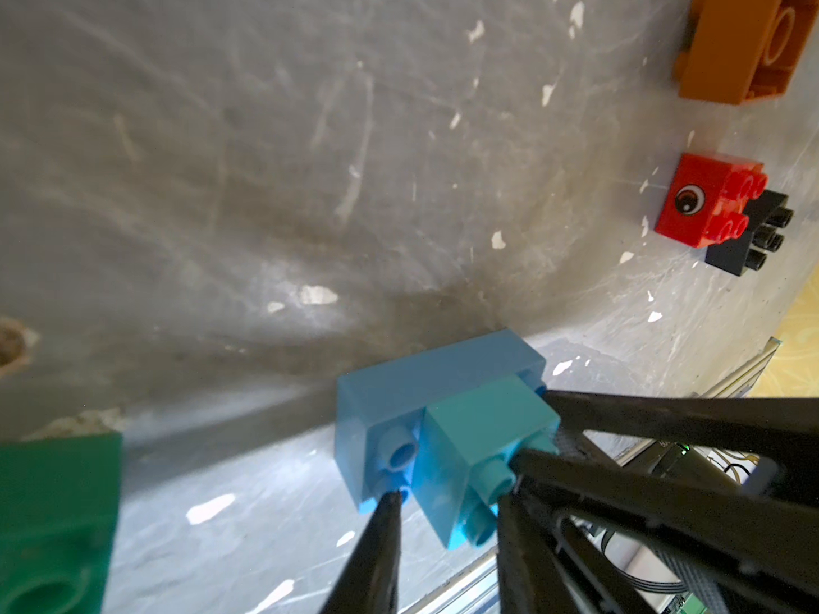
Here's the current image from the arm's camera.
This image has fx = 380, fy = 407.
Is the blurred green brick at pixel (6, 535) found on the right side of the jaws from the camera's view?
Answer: nope
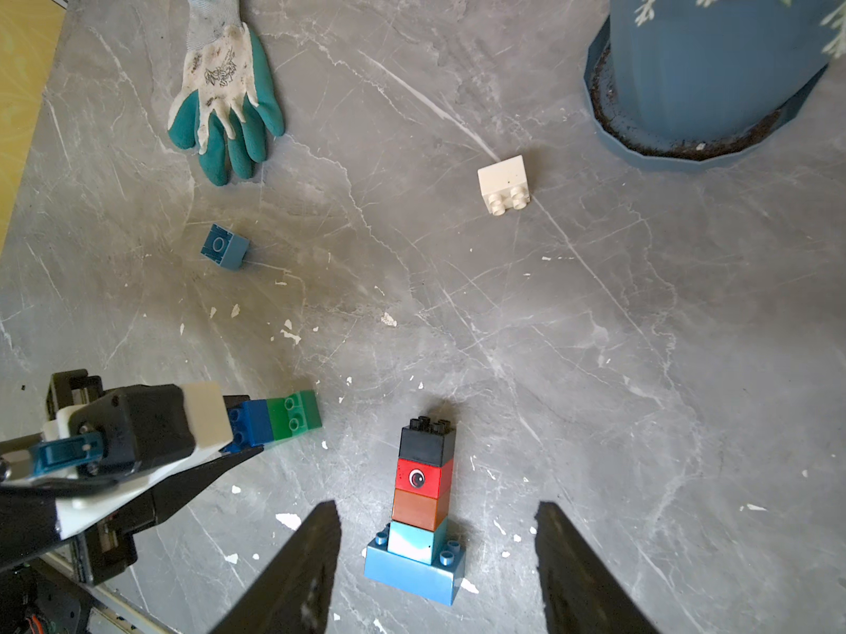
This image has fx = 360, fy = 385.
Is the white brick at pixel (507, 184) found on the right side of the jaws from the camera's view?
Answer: yep
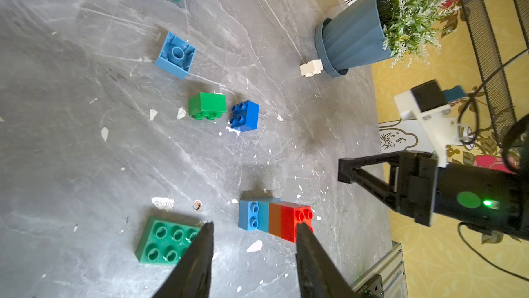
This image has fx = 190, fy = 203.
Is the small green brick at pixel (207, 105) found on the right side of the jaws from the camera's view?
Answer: nope
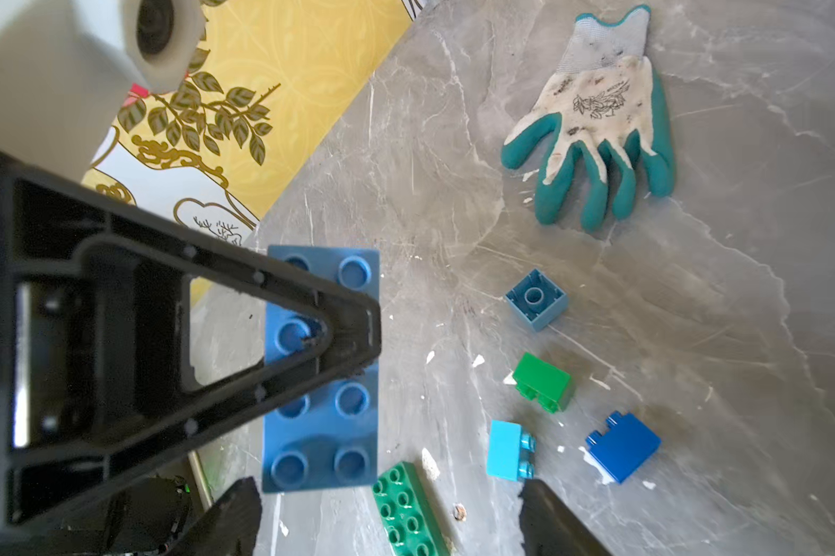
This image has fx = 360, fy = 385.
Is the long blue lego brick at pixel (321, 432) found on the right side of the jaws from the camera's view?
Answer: nope
